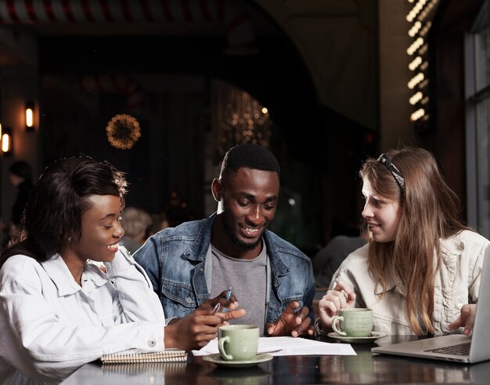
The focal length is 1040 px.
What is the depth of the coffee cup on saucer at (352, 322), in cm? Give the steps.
Edge pixels: (331, 322), (373, 322)
True size ≈ 10.9 cm
Size in the image = 373 - 331 = 42 px
Distance from the camera = focal length × true size / size in the image = 1040 × 10.9 / 42 = 269.9 cm
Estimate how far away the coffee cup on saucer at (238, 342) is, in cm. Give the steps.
Edge pixels: (217, 342), (258, 342)
True size ≈ 9.1 cm
Size in the image = 258 - 217 = 41 px
Distance from the camera = focal length × true size / size in the image = 1040 × 9.1 / 41 = 230.8 cm
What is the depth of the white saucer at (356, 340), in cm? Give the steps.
Edge pixels: (328, 337), (385, 336)
True size ≈ 15.0 cm
Size in the image = √((385 - 328)² + (337 - 336)²) = 57 px
Distance from the camera = focal length × true size / size in the image = 1040 × 15.0 / 57 = 273.7 cm
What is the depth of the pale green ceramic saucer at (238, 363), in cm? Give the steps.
Edge pixels: (202, 359), (273, 357)
True size ≈ 15.9 cm
Size in the image = √((273 - 202)² + (359 - 357)²) = 71 px
Distance from the camera = focal length × true size / size in the image = 1040 × 15.9 / 71 = 232.9 cm
